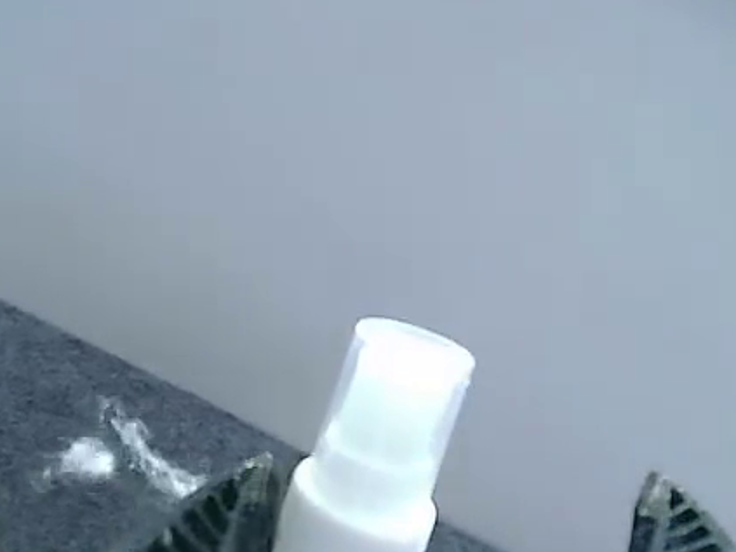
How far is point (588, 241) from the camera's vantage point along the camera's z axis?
0.834 feet

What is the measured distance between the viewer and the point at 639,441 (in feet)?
0.912

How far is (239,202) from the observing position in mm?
271

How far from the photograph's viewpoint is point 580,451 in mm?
284

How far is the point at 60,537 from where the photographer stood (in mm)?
226

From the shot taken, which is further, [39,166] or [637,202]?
[39,166]

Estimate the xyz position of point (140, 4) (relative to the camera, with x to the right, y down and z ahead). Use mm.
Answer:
(-72, -85, 251)

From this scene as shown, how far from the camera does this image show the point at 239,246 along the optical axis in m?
0.277

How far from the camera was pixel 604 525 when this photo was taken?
0.964 feet

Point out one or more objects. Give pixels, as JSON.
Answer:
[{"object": "capped bottle", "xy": [374, 465]}]

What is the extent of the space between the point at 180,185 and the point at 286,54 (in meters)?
0.059

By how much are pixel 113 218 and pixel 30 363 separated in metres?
0.061

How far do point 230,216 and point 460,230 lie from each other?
79 millimetres

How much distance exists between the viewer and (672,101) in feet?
0.767

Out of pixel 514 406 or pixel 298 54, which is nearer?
pixel 298 54

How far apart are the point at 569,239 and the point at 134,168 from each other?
5.86 inches

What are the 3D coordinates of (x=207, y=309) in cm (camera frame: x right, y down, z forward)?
(-5.9, 1.2, 28.9)

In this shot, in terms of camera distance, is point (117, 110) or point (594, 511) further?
point (594, 511)
